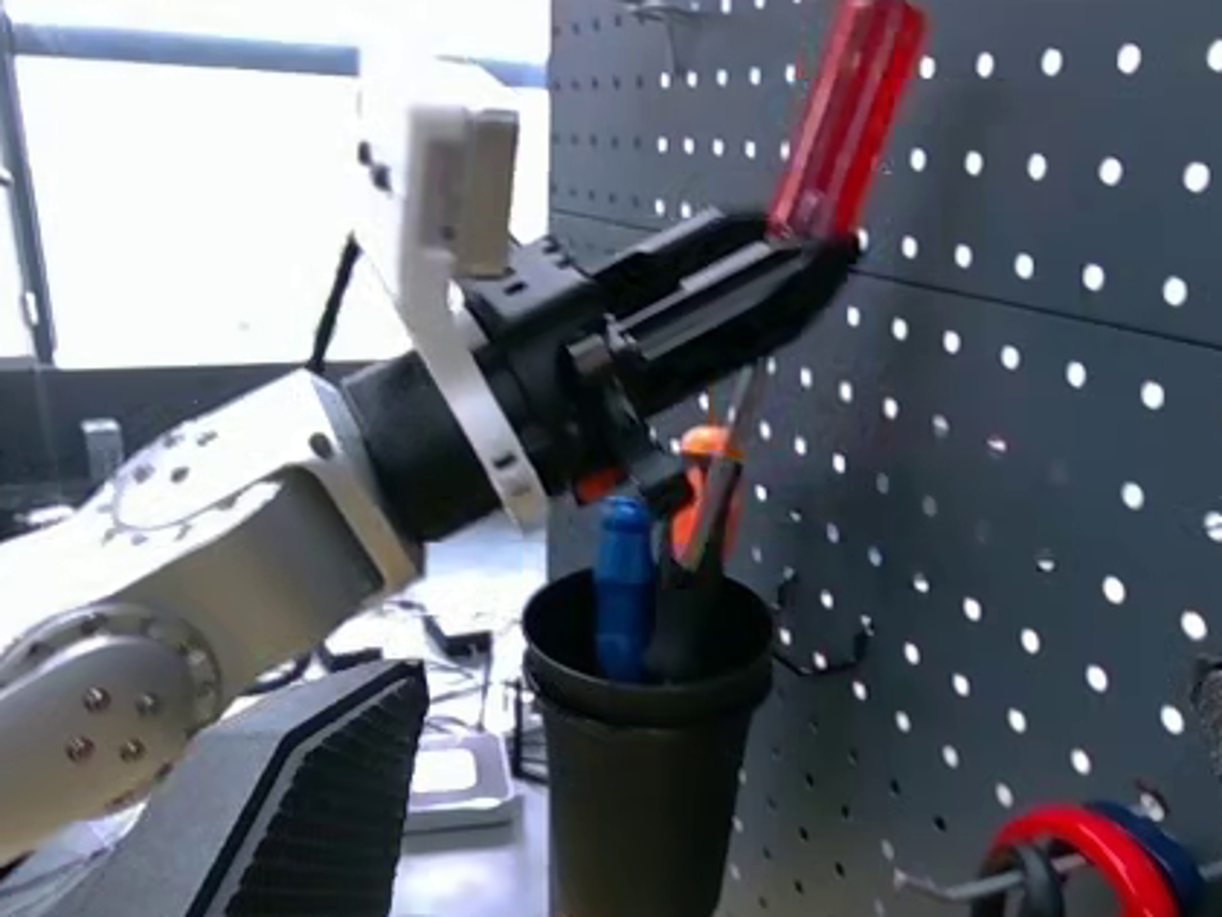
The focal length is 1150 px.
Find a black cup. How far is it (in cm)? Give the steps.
Position in the image: (642, 767)
Endpoints: (547, 763), (744, 750)
Span in pixels = √((744 - 547)² + (763 - 750)²) = 197 px
Physical span ≈ 6.2 cm
Depth = focal length · physical span / span in pixels = 1150 · 6.2 / 197 = 36.2 cm
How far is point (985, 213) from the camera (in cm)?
28.2
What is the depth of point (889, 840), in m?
0.359
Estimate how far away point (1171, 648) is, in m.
0.246
